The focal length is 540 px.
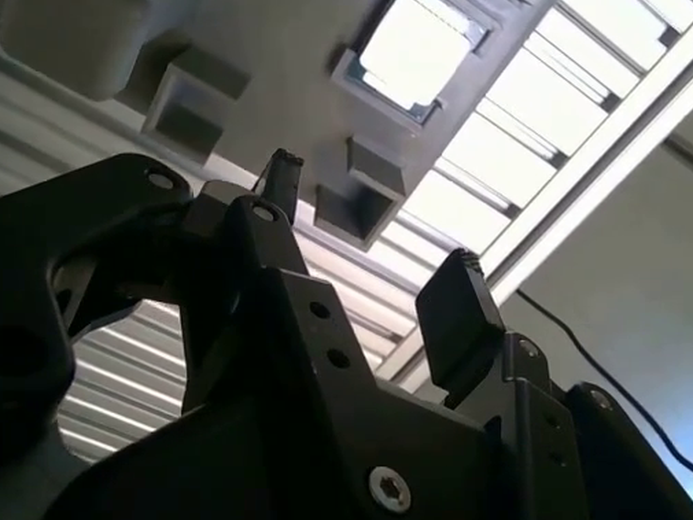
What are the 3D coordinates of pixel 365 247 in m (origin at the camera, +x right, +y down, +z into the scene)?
(0.010, -0.007, 0.286)

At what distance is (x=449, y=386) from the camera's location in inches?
4.96

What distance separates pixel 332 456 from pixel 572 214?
298 millimetres

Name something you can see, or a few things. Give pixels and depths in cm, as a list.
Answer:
- bright square (412, 50): 25.2 cm

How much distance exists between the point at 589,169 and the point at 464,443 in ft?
0.893

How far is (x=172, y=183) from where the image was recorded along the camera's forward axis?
0.106 m

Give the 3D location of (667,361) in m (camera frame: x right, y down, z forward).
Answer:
(0.926, 0.293, 1.549)

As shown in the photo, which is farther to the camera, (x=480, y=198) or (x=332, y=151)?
(x=480, y=198)

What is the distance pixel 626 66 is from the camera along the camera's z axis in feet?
0.911

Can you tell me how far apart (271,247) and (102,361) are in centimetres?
34.0

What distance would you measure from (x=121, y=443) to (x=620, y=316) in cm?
137.2

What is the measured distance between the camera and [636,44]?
0.890 feet

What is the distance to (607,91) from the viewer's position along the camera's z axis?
0.285 meters

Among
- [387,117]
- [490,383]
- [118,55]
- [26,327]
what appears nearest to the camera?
[26,327]

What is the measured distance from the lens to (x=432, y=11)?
0.805 feet

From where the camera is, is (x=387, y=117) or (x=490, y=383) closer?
(x=490, y=383)

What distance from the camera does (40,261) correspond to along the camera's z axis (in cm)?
7.4

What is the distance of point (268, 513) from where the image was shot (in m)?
0.065
